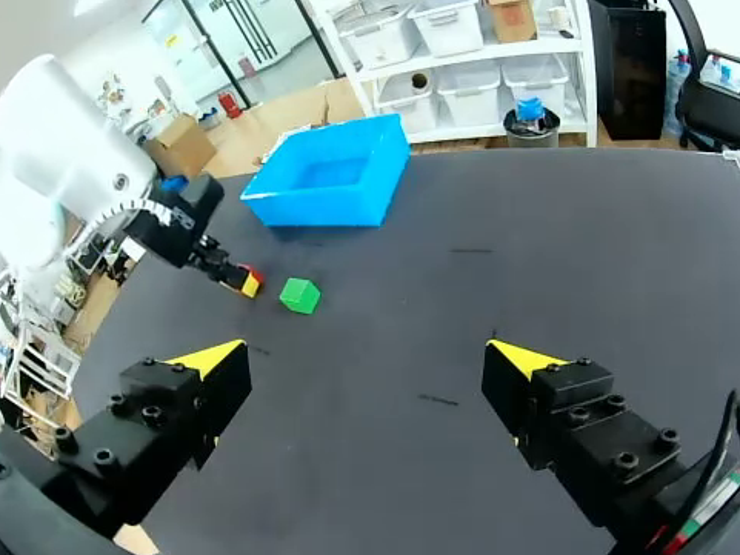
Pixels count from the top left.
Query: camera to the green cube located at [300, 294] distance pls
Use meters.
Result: It's 0.359 meters away.
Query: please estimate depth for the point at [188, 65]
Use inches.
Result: Depth: 133.0 inches.
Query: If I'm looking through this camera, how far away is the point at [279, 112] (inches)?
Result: I'd say 118.0 inches.
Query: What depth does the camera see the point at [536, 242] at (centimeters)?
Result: The depth is 30.6 centimeters.
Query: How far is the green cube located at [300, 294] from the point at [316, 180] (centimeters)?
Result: Close to 25.9 centimeters.
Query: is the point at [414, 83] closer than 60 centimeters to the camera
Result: No
